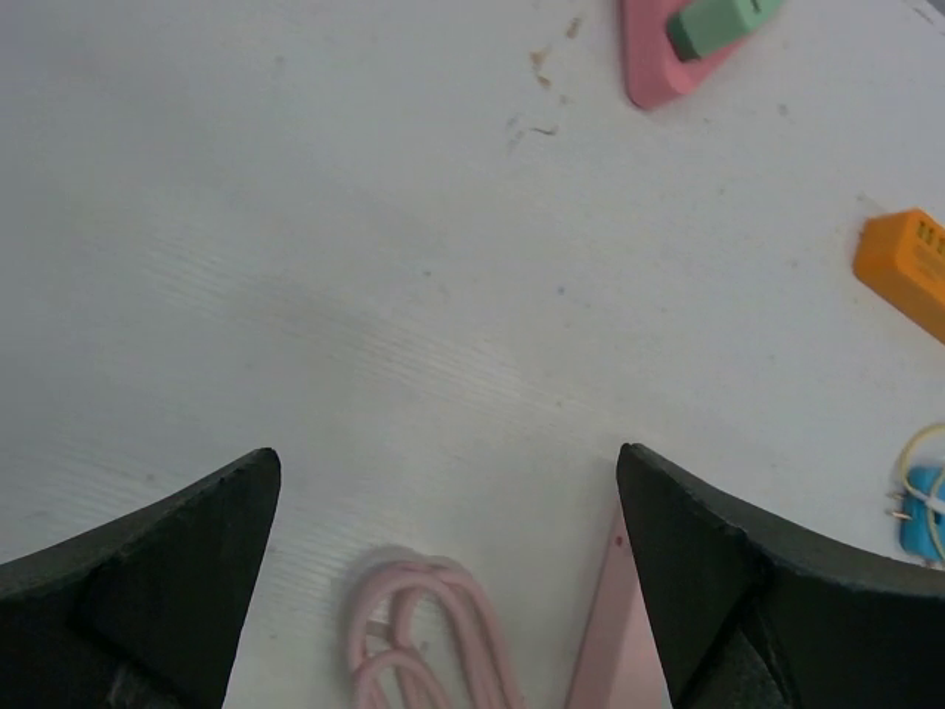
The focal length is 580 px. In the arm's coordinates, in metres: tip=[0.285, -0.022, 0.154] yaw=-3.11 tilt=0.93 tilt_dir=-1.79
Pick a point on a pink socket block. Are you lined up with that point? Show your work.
Pink socket block: at (657, 77)
Going straight down, the gripper lands at: (367, 422)
Offset right in the picture ~ 0.154 m
Offset up in the picture ~ 0.191 m
Picture right, in the arm's axes = (cos(yaw), sin(yaw)) = (cos(-3.11), sin(-3.11)) = (-1.000, -0.032)
Picture up, in the arm's axes = (-sin(yaw), cos(yaw)) = (0.032, -1.000)
Move = offset right * picture right + offset up * picture up = 0.154 * (-1.000, -0.032) + 0.191 * (0.032, -1.000) = (-0.148, -0.196) m
New position = tip + move = (0.285, -0.022) + (-0.148, -0.196) = (0.137, -0.218) m
Length of the move = sqrt((-0.148)**2 + (-0.196)**2) = 0.246 m
Lined up (within 0.02 m)? 0.246 >= 0.02, so no
